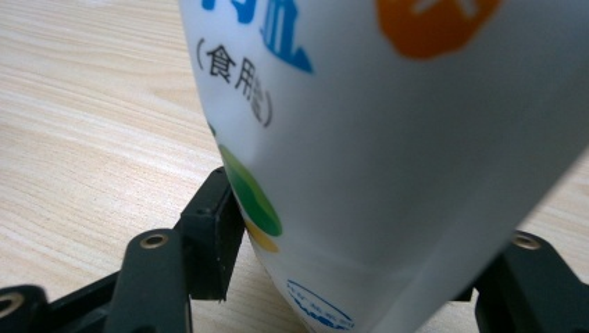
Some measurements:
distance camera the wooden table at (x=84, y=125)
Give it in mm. 165 mm.
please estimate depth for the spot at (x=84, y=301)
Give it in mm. 64 mm.
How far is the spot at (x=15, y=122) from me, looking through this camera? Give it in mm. 164 mm.
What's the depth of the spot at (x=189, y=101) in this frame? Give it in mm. 182 mm.
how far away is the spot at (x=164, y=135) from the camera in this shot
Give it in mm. 163 mm.
